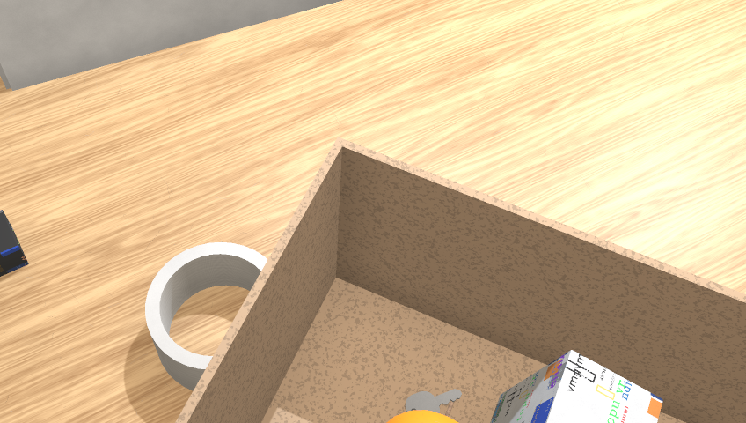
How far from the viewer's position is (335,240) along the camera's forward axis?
2.019 feet

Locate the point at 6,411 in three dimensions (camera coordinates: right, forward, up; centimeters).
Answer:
(-24.8, 60.6, -13.5)

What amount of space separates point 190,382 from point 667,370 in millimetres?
316

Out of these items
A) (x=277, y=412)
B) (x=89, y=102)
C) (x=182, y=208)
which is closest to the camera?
(x=277, y=412)

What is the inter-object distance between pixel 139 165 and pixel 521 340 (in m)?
0.329

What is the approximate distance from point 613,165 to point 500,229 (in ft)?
0.827

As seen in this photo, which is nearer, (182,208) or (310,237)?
(310,237)

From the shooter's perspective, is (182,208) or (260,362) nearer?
(260,362)

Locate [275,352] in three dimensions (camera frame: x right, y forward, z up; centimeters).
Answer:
(-6.2, 56.8, -8.9)

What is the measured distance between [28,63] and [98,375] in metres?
0.274

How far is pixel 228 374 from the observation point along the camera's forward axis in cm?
47.6

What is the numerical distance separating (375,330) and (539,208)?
173 millimetres

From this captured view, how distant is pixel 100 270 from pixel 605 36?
0.488m

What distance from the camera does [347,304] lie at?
659mm

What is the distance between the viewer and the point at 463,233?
0.550 meters

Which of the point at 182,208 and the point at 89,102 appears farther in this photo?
the point at 89,102

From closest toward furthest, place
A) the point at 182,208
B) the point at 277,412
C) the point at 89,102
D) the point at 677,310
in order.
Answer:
the point at 677,310 < the point at 277,412 < the point at 182,208 < the point at 89,102

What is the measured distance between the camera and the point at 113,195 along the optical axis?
0.700m

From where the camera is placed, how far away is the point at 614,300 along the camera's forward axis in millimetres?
540

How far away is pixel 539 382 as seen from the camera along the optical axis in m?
0.547

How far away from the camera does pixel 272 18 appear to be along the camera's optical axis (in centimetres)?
80.5

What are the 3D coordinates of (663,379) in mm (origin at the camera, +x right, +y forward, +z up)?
(192, 591, -111)

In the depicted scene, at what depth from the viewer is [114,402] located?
2.012ft
